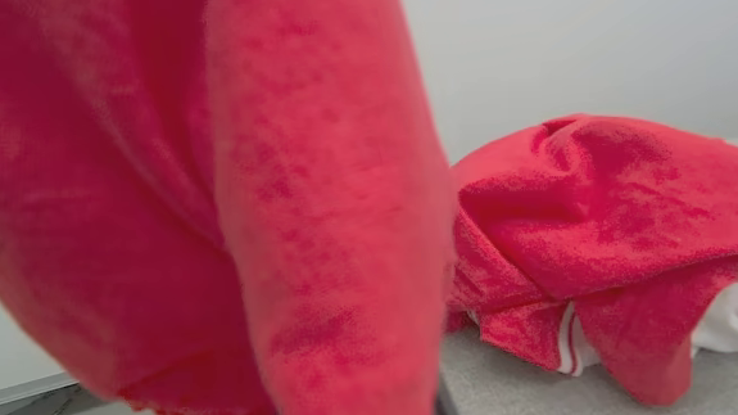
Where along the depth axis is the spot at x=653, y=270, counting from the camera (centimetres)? approx. 21.8 cm
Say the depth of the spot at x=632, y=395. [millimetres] approx. 259 mm
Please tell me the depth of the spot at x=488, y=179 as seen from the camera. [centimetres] approx. 26.1 cm
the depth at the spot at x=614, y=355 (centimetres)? approx. 24.4 cm
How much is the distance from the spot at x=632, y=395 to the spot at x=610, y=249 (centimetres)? approx. 7.3 cm
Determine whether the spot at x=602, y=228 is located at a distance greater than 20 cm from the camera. yes
